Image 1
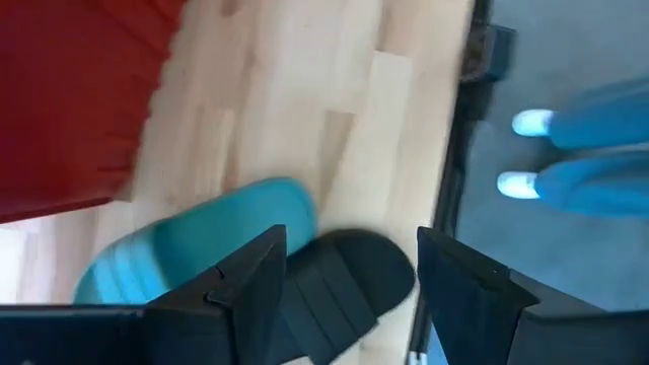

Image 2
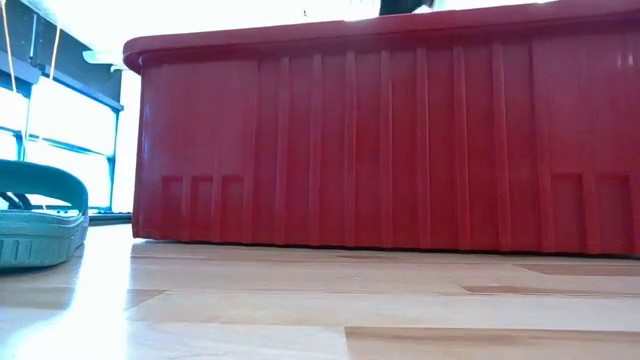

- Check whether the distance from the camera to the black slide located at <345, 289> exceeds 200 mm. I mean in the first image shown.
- yep
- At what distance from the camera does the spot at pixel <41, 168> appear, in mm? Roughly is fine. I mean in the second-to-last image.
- 221 mm
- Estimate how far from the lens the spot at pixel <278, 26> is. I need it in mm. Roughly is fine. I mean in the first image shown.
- 345 mm
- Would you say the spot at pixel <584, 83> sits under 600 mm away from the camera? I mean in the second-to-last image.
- nope
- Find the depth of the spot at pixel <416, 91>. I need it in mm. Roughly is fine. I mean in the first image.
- 356 mm
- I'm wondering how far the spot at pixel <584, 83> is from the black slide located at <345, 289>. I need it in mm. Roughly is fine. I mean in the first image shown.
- 1427 mm
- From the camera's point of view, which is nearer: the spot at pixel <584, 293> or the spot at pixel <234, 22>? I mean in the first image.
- the spot at pixel <234, 22>
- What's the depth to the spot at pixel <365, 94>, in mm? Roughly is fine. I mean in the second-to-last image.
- 353 mm
